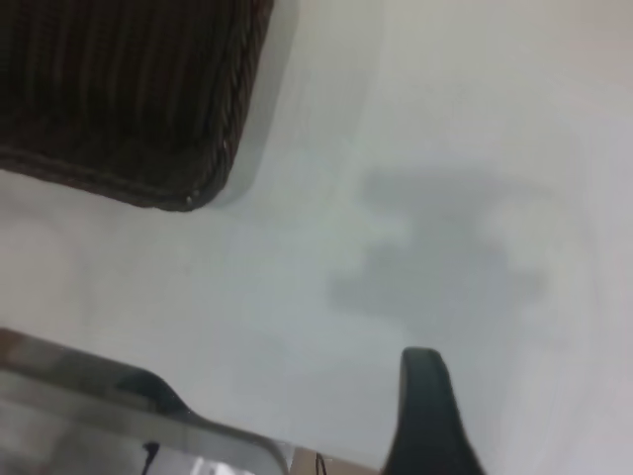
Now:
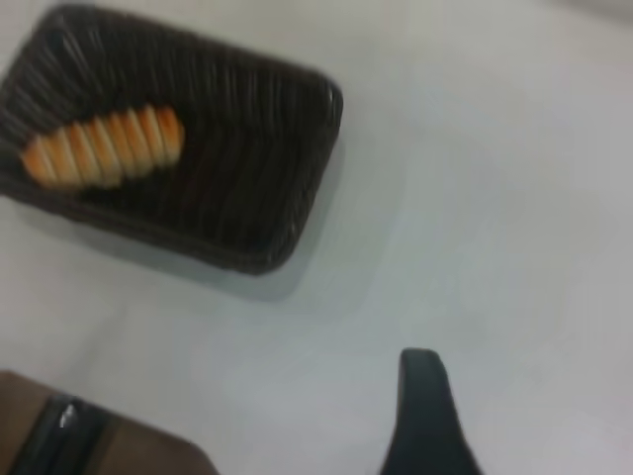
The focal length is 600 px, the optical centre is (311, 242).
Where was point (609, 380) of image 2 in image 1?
[618, 276]
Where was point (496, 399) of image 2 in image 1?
[484, 306]
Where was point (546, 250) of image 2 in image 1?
[558, 120]
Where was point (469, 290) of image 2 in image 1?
[458, 179]
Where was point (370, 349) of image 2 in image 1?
[339, 259]
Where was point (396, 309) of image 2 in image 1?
[369, 209]
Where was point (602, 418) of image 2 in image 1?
[605, 319]
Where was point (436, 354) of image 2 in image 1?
[417, 260]
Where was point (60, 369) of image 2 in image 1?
out of view
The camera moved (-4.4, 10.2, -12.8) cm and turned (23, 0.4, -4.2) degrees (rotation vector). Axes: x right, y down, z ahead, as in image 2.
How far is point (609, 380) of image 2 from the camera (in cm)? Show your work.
Match in image 1: (618, 276)
Lens distortion: small
With the camera's turn undone = (618, 276) rotated by (-23, -0.4, 4.2) degrees = (636, 564)
Shift in y = 564 - 380 = 184 px
Pixels from centre = 564 - 242 = 322 px
Depth = (focal length * move down - pixels from centre * move ahead) / shift = (600 * 10.2 - 322 * (-12.8)) / 184 = (6120 - (-4121.6)) / 184 = 10241.6 / 184 = 55.7 cm
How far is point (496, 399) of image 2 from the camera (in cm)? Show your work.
Match in image 1: (484, 306)
Lens distortion: small
With the camera's turn undone = (484, 306) rotated by (-23, -0.4, 4.2) degrees = (488, 590)
Shift in y = 590 - 399 = 191 px
Pixels from centre = 590 - 242 = 348 px
Depth = (focal length * move down - pixels from centre * move ahead) / shift = (600 * 10.2 - 348 * (-12.8)) / 191 = (6120 - (-4454.4)) / 191 = 10574.4 / 191 = 55.4 cm
